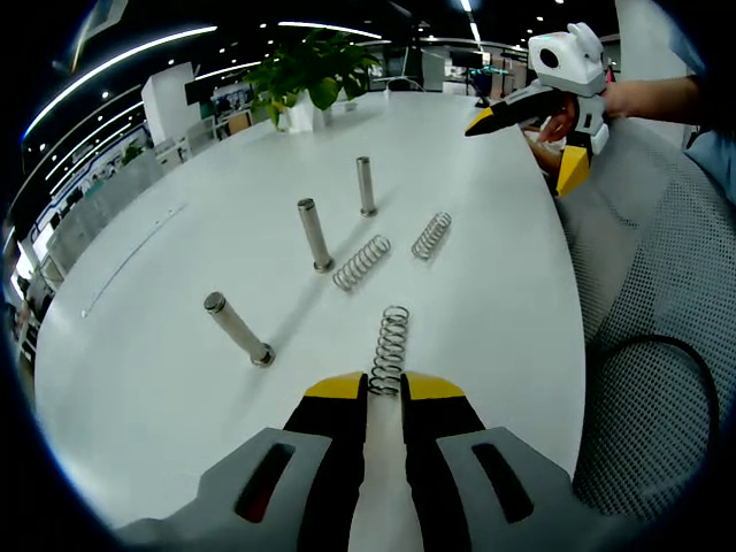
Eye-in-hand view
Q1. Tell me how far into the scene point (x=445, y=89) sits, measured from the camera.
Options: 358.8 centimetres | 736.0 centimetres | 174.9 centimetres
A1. 358.8 centimetres

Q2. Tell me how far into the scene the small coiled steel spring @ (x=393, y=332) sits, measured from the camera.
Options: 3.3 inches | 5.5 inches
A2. 5.5 inches

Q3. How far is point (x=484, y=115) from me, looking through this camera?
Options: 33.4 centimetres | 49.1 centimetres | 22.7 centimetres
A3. 22.7 centimetres

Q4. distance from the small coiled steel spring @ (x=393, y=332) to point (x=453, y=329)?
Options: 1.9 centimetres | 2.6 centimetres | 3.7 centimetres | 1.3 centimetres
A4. 3.7 centimetres

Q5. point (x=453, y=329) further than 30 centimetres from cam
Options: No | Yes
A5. No

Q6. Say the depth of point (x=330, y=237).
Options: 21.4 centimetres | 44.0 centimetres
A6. 21.4 centimetres

